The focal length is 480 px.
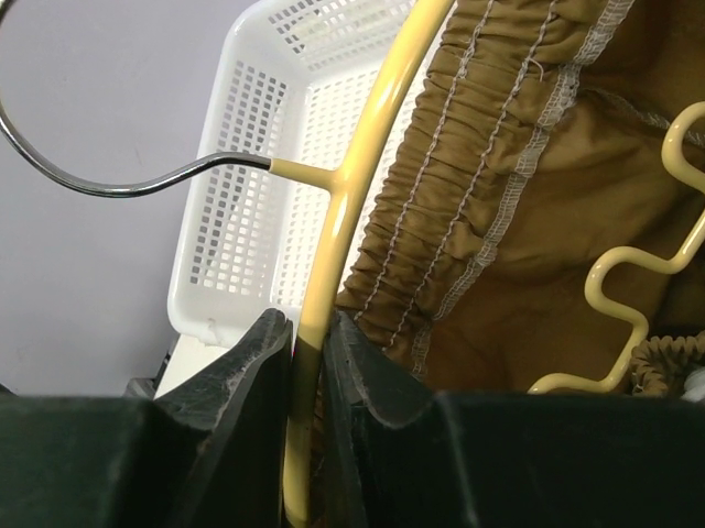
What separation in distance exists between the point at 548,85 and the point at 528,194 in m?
0.037

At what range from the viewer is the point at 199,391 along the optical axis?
3.14 inches

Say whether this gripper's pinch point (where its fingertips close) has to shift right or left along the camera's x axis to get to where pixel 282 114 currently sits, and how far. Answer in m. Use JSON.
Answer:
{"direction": "left", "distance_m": 0.068}

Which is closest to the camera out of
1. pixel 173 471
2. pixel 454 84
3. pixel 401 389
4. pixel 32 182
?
pixel 173 471

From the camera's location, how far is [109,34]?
0.471 m

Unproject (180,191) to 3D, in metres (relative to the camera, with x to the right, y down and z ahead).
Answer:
(-0.220, -0.092, 0.588)

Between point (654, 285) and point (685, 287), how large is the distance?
2.2 centimetres

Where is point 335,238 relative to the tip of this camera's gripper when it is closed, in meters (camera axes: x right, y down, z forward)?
(0.011, -0.024, -0.038)

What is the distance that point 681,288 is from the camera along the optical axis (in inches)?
8.47

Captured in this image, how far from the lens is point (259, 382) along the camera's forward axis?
0.284 ft

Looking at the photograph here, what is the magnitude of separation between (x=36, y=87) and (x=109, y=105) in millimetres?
72

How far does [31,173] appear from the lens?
45.9cm

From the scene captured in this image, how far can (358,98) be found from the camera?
1.681 ft

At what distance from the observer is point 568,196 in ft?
0.604

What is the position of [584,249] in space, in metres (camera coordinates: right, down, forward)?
(0.089, -0.006, 0.190)

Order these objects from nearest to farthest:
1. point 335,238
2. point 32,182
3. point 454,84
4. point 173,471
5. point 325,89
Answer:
point 173,471 → point 335,238 → point 454,84 → point 32,182 → point 325,89

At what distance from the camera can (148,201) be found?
1.841ft

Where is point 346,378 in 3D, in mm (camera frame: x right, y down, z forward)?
(-1, 22, 90)

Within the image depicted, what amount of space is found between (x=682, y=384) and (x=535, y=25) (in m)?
0.156

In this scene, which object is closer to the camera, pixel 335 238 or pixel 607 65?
pixel 335 238

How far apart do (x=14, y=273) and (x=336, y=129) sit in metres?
0.380

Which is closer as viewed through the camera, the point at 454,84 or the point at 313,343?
the point at 313,343

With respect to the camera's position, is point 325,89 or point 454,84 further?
point 325,89

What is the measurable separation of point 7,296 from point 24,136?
17.2 cm

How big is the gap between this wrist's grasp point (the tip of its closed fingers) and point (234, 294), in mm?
351

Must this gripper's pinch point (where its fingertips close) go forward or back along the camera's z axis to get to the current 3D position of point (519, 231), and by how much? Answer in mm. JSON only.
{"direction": "forward", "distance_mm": 32}

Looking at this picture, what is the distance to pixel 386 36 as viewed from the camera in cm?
48.1
